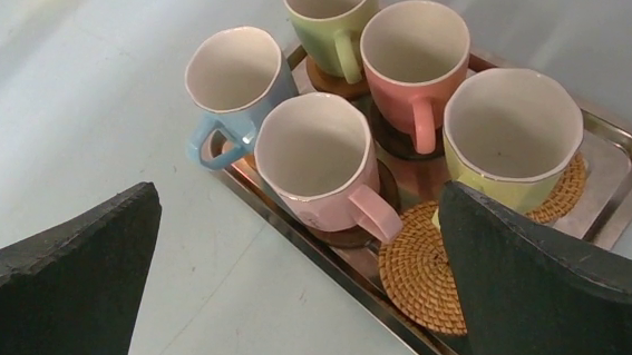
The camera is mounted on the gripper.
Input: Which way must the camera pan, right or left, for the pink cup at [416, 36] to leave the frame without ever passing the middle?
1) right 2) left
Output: 2
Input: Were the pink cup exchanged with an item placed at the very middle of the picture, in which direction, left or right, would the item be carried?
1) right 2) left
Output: 1
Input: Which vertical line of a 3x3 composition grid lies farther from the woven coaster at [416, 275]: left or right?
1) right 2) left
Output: 2
